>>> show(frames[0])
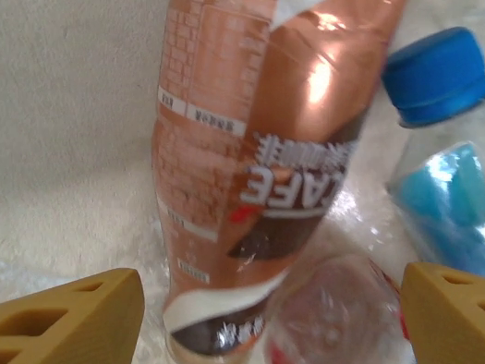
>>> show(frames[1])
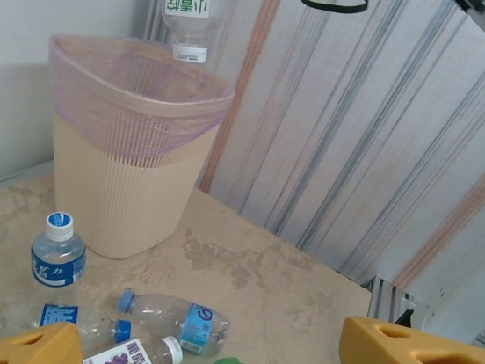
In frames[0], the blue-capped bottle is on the right.
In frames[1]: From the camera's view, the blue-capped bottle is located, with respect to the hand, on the left.
